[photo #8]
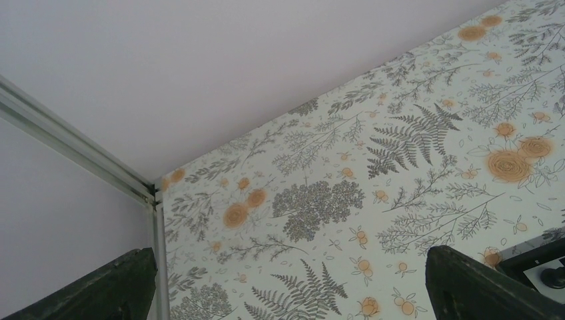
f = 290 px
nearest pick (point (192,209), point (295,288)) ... Point (295,288).
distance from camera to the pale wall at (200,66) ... 43.1 cm.
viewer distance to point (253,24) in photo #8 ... 41.4 cm.
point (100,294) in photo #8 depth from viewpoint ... 6.7 cm.
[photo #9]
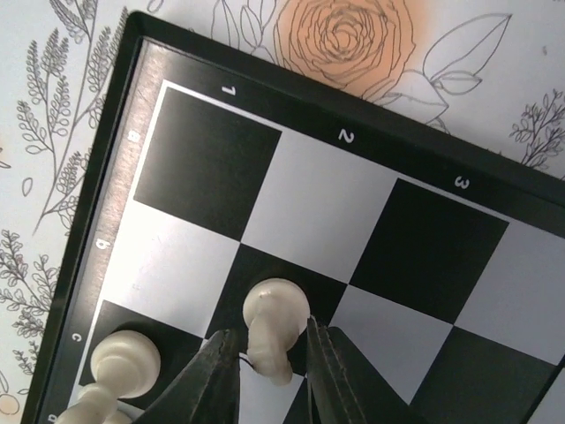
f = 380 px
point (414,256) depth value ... 10.2 cm.
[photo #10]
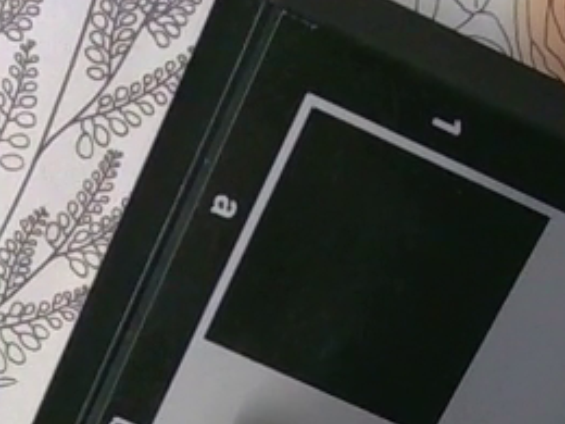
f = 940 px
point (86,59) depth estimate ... 12.6 cm.
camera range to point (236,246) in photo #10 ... 11.4 cm.
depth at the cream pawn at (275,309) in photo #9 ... 9.8 cm.
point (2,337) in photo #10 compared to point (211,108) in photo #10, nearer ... Point (211,108) in photo #10.
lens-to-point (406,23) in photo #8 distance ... 48.9 cm.
